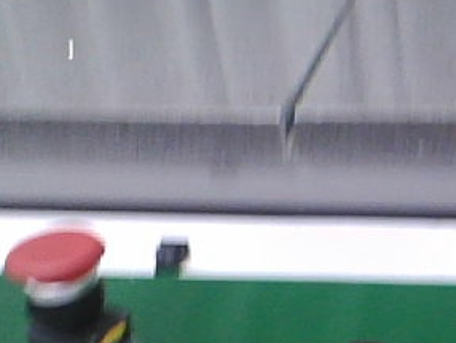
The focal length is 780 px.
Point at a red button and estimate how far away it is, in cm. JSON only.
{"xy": [64, 254], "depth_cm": 31.2}
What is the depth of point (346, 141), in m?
0.564
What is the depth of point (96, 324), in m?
0.322
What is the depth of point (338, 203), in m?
0.611
